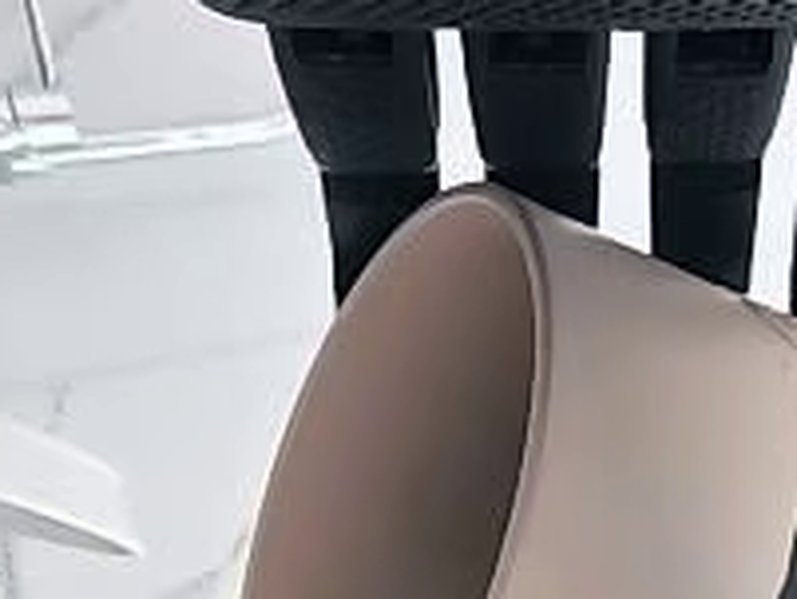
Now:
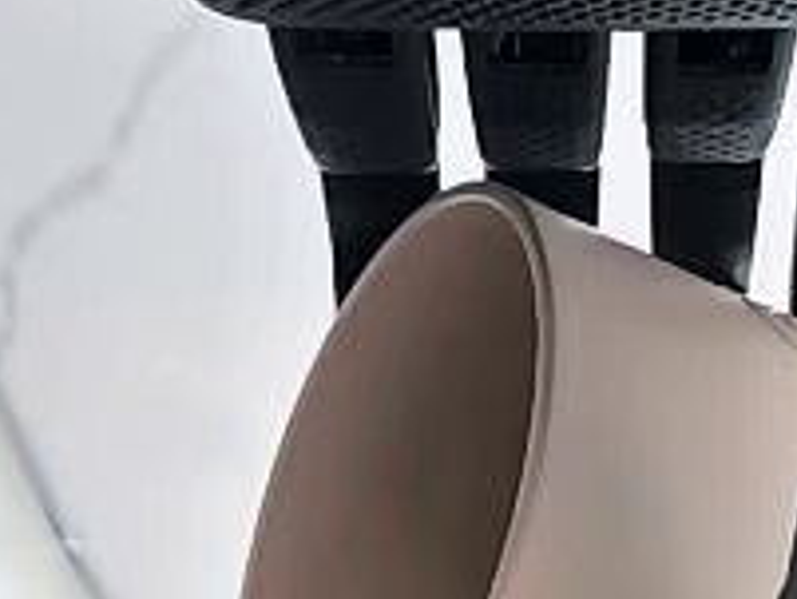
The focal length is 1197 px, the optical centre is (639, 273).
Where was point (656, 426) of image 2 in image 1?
moved
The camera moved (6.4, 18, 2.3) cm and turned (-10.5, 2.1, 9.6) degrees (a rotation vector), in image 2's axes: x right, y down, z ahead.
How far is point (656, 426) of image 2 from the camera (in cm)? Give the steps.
Same point in image 1: it moved, so can't triangulate
Estimated depth ~ 11.6 cm
